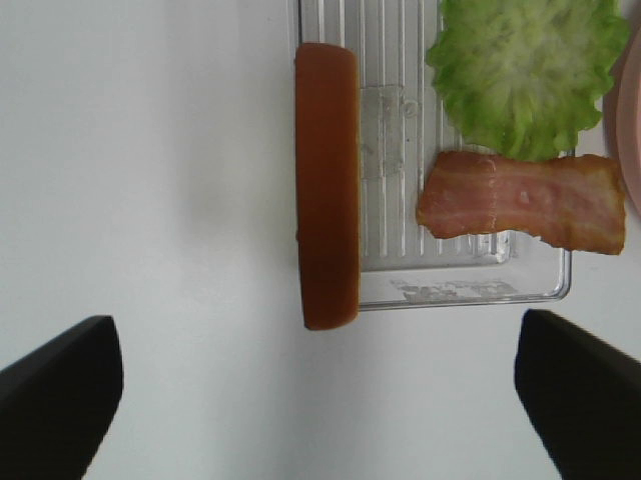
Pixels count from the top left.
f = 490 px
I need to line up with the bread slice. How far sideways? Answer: 0.3 centimetres to the right.
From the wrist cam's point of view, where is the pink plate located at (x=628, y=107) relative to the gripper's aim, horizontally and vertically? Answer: 17.3 centimetres to the right and 3.2 centimetres up.
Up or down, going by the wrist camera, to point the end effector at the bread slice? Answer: Up.
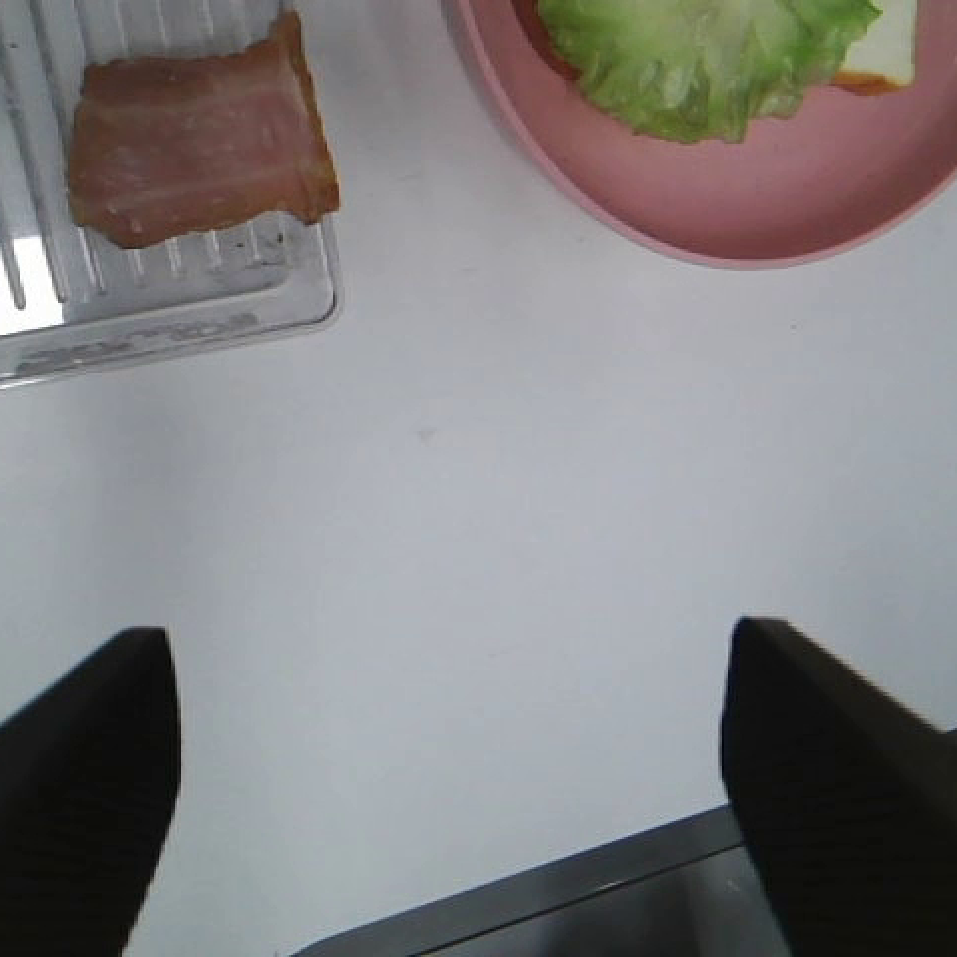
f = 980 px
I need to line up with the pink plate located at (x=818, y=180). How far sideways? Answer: 12.8 centimetres to the right.
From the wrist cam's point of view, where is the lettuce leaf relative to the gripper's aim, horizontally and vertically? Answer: 7.2 centimetres to the right and 6.9 centimetres up.
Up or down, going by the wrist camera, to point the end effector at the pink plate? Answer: Up.
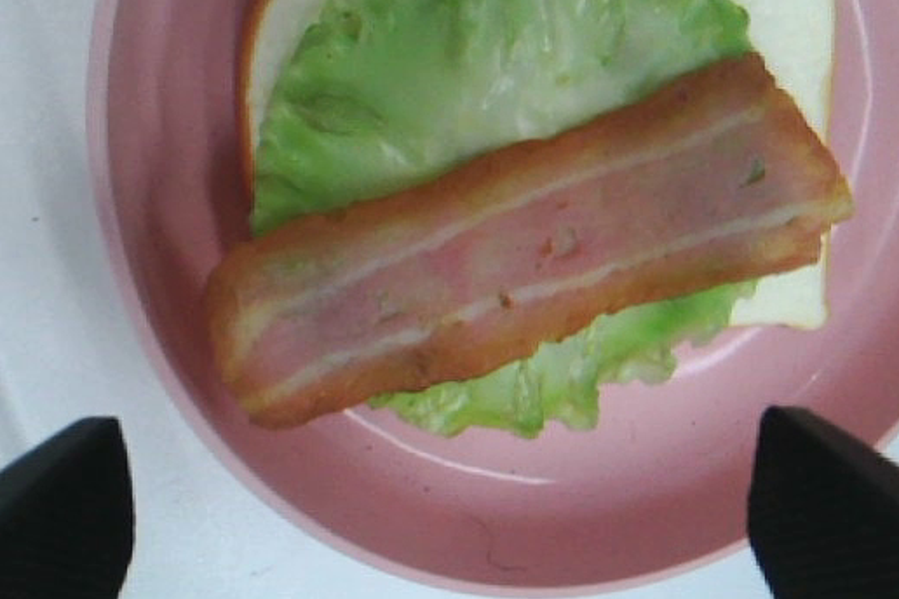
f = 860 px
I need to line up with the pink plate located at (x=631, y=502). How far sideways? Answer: 5.0 centimetres to the right.
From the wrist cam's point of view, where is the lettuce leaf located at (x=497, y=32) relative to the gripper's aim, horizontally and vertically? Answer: 1.2 centimetres to the right and 5.3 centimetres up.
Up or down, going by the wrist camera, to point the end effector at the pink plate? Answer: Down.
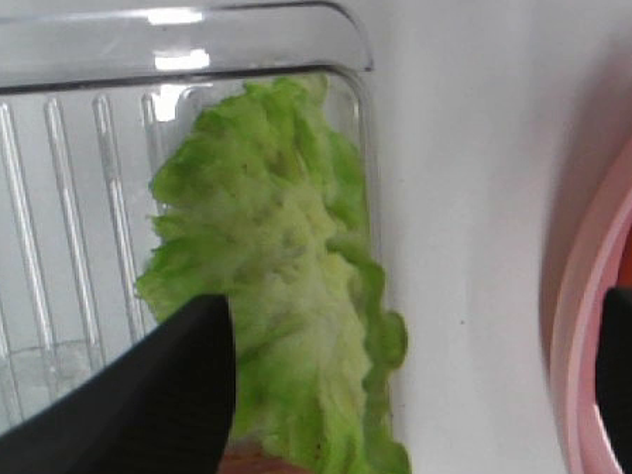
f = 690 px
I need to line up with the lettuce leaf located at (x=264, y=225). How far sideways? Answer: 3.6 centimetres to the left.
